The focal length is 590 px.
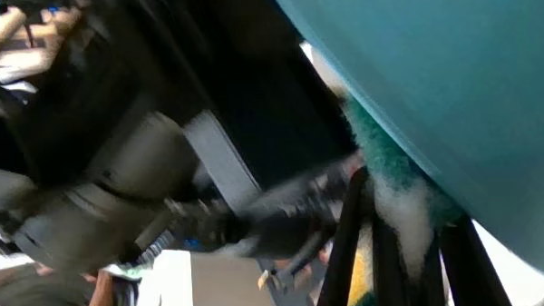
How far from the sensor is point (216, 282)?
5.320 feet

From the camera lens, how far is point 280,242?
22.65 inches

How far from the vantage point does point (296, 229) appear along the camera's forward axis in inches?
22.75

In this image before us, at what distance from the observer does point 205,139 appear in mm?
174
